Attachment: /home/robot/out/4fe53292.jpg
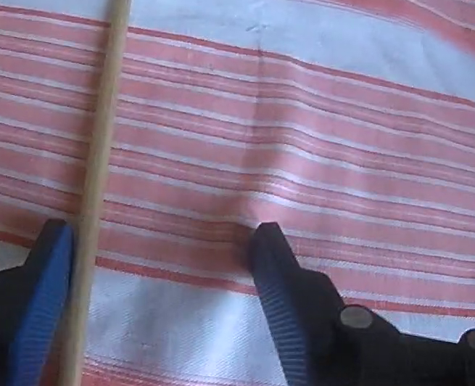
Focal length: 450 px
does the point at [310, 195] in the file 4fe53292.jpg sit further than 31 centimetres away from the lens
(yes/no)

no

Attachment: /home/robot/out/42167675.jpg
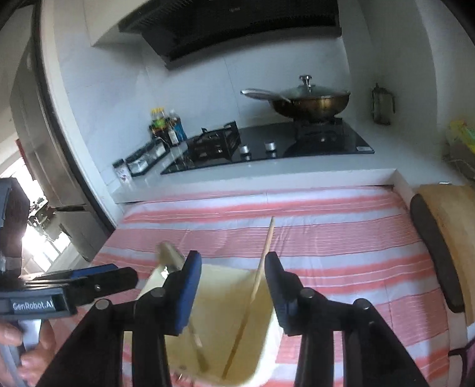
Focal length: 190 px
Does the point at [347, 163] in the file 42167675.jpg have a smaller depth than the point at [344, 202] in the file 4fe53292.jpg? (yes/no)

no

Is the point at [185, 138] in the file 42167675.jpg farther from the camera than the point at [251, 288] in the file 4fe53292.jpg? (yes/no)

yes

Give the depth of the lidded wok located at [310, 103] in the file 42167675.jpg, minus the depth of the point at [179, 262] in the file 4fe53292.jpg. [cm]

40.3 centimetres

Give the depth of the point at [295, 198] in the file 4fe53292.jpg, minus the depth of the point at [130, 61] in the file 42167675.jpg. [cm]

-63.1 centimetres

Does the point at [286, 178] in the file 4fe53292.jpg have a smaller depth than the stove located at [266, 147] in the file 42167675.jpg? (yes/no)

yes

